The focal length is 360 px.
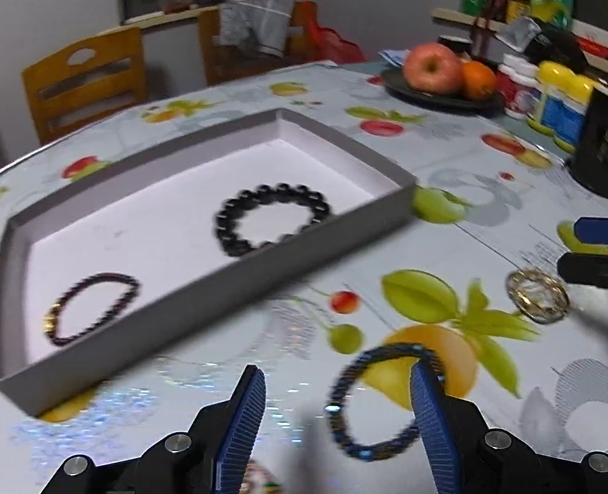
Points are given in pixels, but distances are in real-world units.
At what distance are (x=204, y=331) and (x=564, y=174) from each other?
0.413 m

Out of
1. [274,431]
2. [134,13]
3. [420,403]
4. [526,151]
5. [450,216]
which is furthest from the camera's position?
[134,13]

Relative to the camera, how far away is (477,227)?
26.0 cm

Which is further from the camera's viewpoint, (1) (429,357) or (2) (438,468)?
(1) (429,357)

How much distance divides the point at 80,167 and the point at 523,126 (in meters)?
0.617

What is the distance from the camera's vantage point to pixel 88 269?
9.35 inches

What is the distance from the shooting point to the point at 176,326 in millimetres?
183

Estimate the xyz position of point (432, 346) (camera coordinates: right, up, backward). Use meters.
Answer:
(0.069, -0.053, -0.180)

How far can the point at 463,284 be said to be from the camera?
0.703 feet

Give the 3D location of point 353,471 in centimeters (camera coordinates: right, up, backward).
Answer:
(2.0, -9.5, -13.2)

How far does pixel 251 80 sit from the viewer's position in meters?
0.609

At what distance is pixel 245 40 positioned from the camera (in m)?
1.050

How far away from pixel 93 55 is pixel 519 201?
1206 mm

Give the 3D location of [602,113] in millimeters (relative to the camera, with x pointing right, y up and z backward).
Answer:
(308, 154, -269)

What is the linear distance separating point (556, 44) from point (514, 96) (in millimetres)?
165

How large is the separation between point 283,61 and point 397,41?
16.40 inches

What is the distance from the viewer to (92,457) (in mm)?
135

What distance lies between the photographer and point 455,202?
28.8 cm

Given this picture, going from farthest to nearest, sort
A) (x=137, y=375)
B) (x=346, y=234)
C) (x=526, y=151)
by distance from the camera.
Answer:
(x=526, y=151)
(x=346, y=234)
(x=137, y=375)

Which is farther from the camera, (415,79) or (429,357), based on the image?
(415,79)

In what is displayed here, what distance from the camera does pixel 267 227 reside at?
0.263m

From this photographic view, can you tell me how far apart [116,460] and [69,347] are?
2.30 inches
